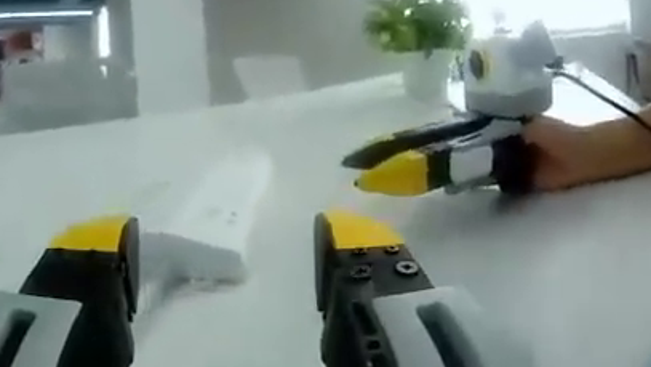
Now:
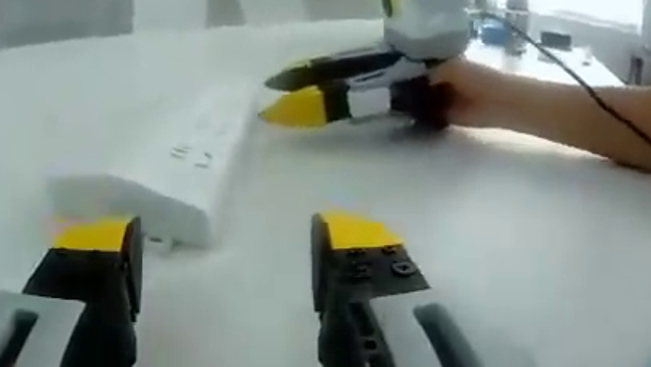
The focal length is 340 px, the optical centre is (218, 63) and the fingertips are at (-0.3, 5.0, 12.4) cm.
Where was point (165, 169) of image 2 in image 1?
[198, 224]
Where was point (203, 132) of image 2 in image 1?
[229, 195]
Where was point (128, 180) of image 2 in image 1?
[167, 233]
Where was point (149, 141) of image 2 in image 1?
[181, 206]
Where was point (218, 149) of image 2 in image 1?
[243, 208]
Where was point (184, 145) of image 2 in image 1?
[213, 207]
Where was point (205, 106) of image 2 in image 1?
[228, 174]
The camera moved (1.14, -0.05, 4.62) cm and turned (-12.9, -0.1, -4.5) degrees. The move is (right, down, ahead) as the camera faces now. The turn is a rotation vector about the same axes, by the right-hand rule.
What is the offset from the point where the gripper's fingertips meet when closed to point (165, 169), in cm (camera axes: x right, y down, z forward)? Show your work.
Match in image 1: (198, 224)
Lens distortion: too large to triangulate
Estimated depth ≈ 16.3 cm
Right of the camera = (x − centre x) × depth / focal length = (165 − 218) × 16.3 / 340 = -2.5 cm
Down from the camera = (y − centre y) × depth / focal length = (169 − 63) × 16.3 / 340 = 5.1 cm
Offset = (right, down, depth) − fingertips = (-2.5, 5.1, 16.3) − (-0.3, 5.0, 12.4) = (-2.2, 0.1, 3.9) cm
Between the fingers? no
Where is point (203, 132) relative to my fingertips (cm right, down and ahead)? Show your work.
Match in image 1: (229, 195)
Lens distortion: too large to triangulate
Estimated depth ≈ 21.2 cm
Right of the camera = (x − centre x) × depth / focal length = (203 − 218) × 21.2 / 340 = -0.9 cm
Down from the camera = (y − centre y) × depth / focal length = (132 − 63) × 21.2 / 340 = 4.3 cm
Offset = (right, down, depth) − fingertips = (-0.9, 4.3, 21.2) − (-0.3, 5.0, 12.4) = (-0.6, -0.7, 8.8) cm
Between the fingers? no
